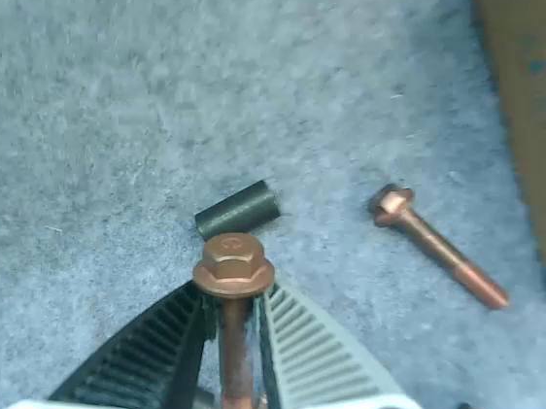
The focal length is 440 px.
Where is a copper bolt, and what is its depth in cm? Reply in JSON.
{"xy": [392, 203], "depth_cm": 17.8}
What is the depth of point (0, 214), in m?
0.200
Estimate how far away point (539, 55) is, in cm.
15.0
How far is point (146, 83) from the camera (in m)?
0.192
